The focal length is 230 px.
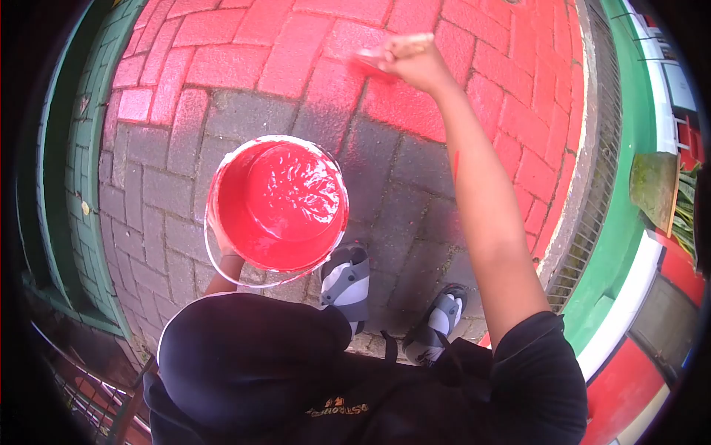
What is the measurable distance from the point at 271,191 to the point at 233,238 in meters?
0.110

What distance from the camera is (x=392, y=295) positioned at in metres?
0.560

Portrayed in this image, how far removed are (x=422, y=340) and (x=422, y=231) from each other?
307mm

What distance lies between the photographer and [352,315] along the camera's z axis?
482 mm

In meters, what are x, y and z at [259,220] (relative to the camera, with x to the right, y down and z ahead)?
(-0.185, -0.001, 0.374)

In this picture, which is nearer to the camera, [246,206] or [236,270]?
[246,206]

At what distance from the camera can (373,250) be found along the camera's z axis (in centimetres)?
51.0

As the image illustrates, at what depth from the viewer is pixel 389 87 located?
1.314 feet

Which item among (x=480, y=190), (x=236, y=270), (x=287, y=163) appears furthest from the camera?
(x=236, y=270)

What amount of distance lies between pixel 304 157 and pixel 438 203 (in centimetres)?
30.4

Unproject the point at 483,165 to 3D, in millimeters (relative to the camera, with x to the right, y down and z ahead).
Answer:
(150, -69, 253)

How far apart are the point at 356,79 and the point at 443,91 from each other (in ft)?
0.665

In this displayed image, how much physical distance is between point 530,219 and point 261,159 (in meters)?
0.687

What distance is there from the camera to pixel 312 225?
0.384 meters

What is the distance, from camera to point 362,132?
426mm

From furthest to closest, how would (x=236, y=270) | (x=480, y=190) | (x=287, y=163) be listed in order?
(x=236, y=270) > (x=287, y=163) > (x=480, y=190)

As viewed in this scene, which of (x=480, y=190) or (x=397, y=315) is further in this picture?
(x=397, y=315)

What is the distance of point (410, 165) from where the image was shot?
1.500 feet

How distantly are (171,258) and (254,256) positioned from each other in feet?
1.408

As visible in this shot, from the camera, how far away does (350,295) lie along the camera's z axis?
18.79 inches

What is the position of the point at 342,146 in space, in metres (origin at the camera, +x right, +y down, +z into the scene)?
(-0.042, -0.146, 0.428)

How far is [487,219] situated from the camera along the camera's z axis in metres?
0.257
